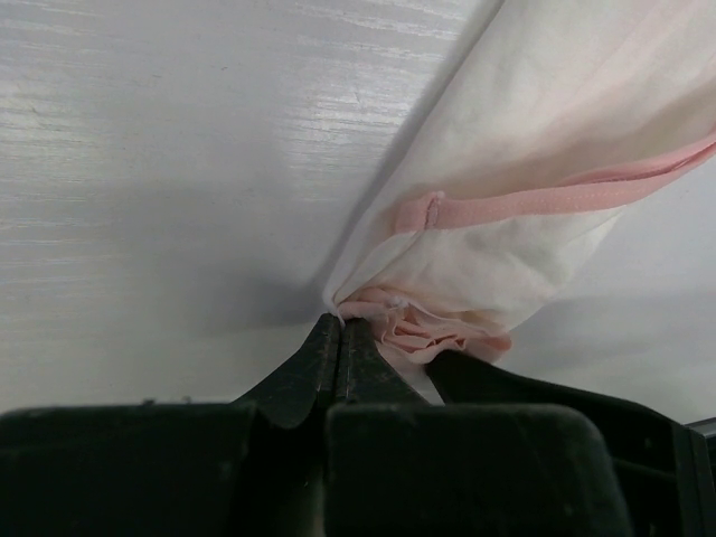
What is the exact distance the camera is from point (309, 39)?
0.096 m

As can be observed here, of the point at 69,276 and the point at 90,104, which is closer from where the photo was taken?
the point at 90,104

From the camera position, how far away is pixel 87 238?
108mm

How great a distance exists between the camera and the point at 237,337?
14.5cm

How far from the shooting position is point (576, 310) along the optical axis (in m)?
0.200

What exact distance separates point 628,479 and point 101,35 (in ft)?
0.577

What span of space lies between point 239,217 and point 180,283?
1.07 inches

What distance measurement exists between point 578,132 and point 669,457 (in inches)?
3.87

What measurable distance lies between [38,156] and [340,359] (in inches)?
3.13

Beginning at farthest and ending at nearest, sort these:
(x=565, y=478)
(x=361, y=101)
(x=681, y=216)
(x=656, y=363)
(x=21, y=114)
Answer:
1. (x=656, y=363)
2. (x=681, y=216)
3. (x=361, y=101)
4. (x=21, y=114)
5. (x=565, y=478)

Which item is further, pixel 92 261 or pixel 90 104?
pixel 92 261

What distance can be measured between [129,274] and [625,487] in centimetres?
15.8

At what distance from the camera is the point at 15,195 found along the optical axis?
0.097 m

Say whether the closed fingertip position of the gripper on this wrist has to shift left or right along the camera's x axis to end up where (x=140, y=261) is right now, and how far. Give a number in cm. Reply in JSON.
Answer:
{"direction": "left", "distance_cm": 5.3}

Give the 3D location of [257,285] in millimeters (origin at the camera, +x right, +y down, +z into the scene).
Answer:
(-32, 3, 134)

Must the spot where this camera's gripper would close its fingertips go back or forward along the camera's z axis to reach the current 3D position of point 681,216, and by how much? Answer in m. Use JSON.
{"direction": "forward", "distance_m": 0.031}

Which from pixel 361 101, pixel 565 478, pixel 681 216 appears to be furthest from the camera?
pixel 681 216

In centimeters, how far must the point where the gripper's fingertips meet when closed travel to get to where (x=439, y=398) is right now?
5.6

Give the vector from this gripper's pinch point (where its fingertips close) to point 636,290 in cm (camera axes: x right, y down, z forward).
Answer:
(13.6, -0.9, 5.6)

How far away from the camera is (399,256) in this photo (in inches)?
5.01

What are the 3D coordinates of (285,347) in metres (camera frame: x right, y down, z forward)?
(-0.027, 0.026, 0.155)

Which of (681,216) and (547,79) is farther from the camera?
(681,216)

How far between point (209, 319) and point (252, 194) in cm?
4.5

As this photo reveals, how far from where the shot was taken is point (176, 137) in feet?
0.327

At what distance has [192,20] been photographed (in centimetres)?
8.7

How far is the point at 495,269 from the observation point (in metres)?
0.137

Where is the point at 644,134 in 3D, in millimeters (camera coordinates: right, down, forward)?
(83, -41, 126)
